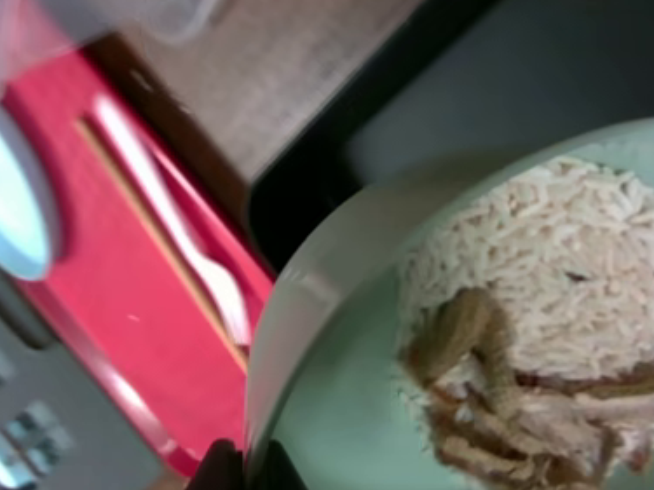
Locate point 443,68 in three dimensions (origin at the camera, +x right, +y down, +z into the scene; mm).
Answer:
(38, -58, 196)

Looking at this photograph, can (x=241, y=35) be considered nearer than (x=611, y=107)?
No

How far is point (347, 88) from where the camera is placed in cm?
19.2

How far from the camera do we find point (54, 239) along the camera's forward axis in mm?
406

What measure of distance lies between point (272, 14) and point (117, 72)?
0.114 m

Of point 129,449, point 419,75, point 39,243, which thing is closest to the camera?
point 419,75

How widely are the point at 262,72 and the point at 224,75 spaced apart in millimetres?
23

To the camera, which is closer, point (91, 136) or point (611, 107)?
point (611, 107)

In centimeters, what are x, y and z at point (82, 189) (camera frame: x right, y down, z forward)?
(-16.7, -3.8, 36.9)

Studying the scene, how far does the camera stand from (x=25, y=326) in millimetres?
543

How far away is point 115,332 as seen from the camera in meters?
0.451

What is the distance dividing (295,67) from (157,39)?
0.081 meters

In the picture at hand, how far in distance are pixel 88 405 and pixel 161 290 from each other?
9.87 inches

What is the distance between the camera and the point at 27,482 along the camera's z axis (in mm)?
714

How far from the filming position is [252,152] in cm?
26.4

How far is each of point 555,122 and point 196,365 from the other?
293 mm

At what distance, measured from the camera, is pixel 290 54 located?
0.746 ft

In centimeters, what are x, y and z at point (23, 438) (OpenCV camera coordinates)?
(-29.0, 18.5, 50.0)

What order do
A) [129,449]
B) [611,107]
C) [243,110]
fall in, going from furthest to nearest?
[129,449] > [243,110] > [611,107]

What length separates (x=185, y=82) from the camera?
0.875ft

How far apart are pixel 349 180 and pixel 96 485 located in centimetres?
44.4

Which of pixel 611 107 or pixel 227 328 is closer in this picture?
pixel 611 107

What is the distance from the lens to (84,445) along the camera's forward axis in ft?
1.722
